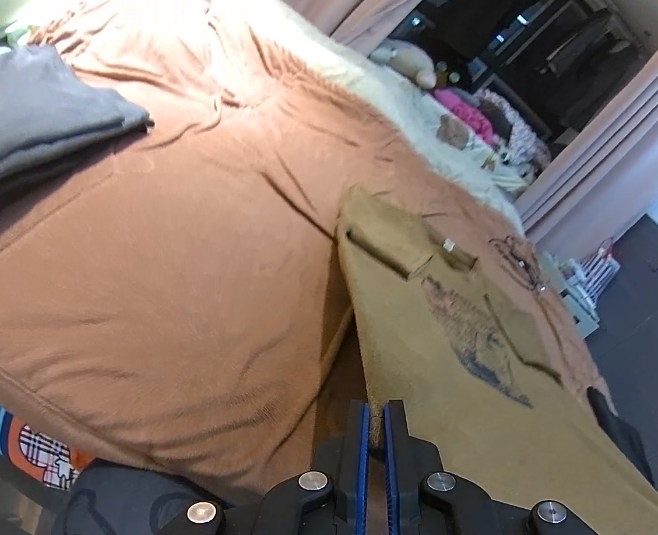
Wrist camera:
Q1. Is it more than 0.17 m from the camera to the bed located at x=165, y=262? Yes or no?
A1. Yes.

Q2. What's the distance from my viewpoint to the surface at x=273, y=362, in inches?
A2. The camera is 11.3 in from the surface at x=273, y=362.

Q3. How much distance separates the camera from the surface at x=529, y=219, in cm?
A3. Close to 173.3 cm.

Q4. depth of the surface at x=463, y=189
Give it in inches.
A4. I'd say 45.1 in.

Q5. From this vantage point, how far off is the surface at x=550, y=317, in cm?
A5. That's 87.3 cm.

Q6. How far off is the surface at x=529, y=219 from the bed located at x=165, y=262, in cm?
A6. Estimated: 190.3 cm.

